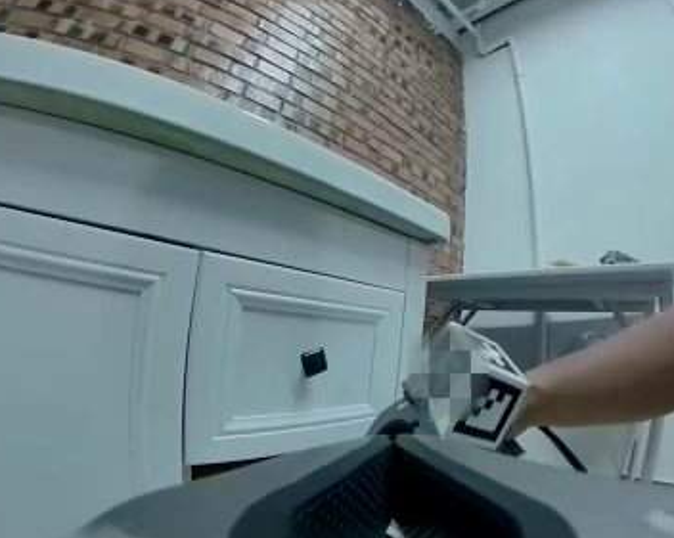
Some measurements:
(1) Which lies at a shorter distance from the camera: the spot at x=531, y=410 or the spot at x=395, y=163?
Solution: Closer: the spot at x=531, y=410
(2) Report the depth difference of the spot at x=452, y=301 with respect to the spot at x=634, y=270.
Solution: The spot at x=452, y=301 is 18.6 in farther back.
(3) Give me the range from the camera to the spot at x=167, y=102.
Solution: 9.4 in or so.
(4) Compute the depth difference, the spot at x=307, y=67 minus the spot at x=429, y=448.
Solution: About 31.9 in further away.
(5) Please determine how far apart the spot at x=531, y=410 and the spot at x=429, y=448 are.
Solution: The distance is about 8.7 in.
